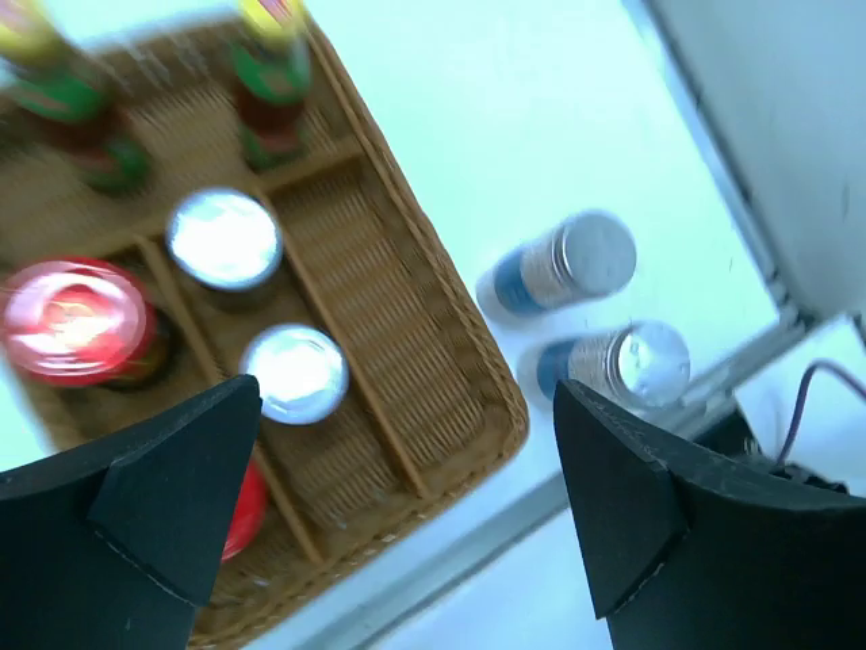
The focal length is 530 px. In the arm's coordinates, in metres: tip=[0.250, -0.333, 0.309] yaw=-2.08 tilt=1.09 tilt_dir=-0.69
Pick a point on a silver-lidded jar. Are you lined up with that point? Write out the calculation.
Silver-lidded jar: at (299, 366)
Going straight down, the gripper lands at: (314, 406)
Error right in the image ≈ -0.011 m
Error up in the image ≈ 0.025 m
Image right, in the arm's axes = (cos(yaw), sin(yaw)) = (cos(-2.08), sin(-2.08)) = (-0.487, -0.873)
Image up, in the arm's axes = (-sin(yaw), cos(yaw)) = (0.873, -0.487)
Move = error right × image right + error up × image up = -0.011 × (-0.487, -0.873) + 0.025 × (0.873, -0.487) = (0.027, -0.003) m
Target = tip + move = (0.250, -0.333) + (0.027, -0.003) = (0.277, -0.336) m
Distance to move = √(0.027² + (-0.003)²) = 0.027 m
Lined up (within 0.02 m)? 0.027 ≥ 0.02, so no
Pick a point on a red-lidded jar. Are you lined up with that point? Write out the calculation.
Red-lidded jar: at (83, 325)
Going straight down, the gripper lands at: (314, 406)
Error right in the image ≈ -0.123 m
Error up in the image ≈ 0.037 m
Image right, in the arm's axes = (cos(yaw), sin(yaw)) = (cos(-2.08), sin(-2.08)) = (-0.487, -0.873)
Image up, in the arm's axes = (-sin(yaw), cos(yaw)) = (0.873, -0.487)
Move = error right × image right + error up × image up = -0.123 × (-0.487, -0.873) + 0.037 × (0.873, -0.487) = (0.092, 0.089) m
Target = tip + move = (0.250, -0.333) + (0.092, 0.089) = (0.342, -0.244) m
Distance to move = √(0.092² + 0.089²) = 0.128 m
Lined up (within 0.02 m)? 0.128 ≥ 0.02, so no
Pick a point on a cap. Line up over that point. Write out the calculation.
Cap: at (651, 358)
Going straight down, the gripper lands at: (314, 406)
Error right in the image ≈ 0.212 m
Error up in the image ≈ 0.033 m
Image right, in the arm's axes = (cos(yaw), sin(yaw)) = (cos(-2.08), sin(-2.08)) = (-0.487, -0.873)
Image up, in the arm's axes = (-sin(yaw), cos(yaw)) = (0.873, -0.487)
Move = error right × image right + error up × image up = 0.212 × (-0.487, -0.873) + 0.033 × (0.873, -0.487) = (-0.074, -0.201) m
Target = tip + move = (0.250, -0.333) + (-0.074, -0.201) = (0.176, -0.534) m
Distance to move = √((-0.074)² + (-0.201)²) = 0.214 m
Lined up before the move (within 0.02 m)? 0.214 ≥ 0.02, so no
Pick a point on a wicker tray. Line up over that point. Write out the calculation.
Wicker tray: at (430, 416)
Going straight down, the gripper lands at: (314, 406)
Error right in the image ≈ 0.109 m
Error up in the image ≈ -0.004 m
Image right, in the arm's axes = (cos(yaw), sin(yaw)) = (cos(-2.08), sin(-2.08)) = (-0.487, -0.873)
Image up, in the arm's axes = (-sin(yaw), cos(yaw)) = (0.873, -0.487)
Move = error right × image right + error up × image up = 0.109 × (-0.487, -0.873) + (-0.004) × (0.873, -0.487) = (-0.057, -0.093) m
Target = tip + move = (0.250, -0.333) + (-0.057, -0.093) = (0.193, -0.426) m
Distance to move = √((-0.057)² + (-0.093)²) = 0.109 m
Lined up before the move (within 0.02 m)? 0.109 ≥ 0.02, so no
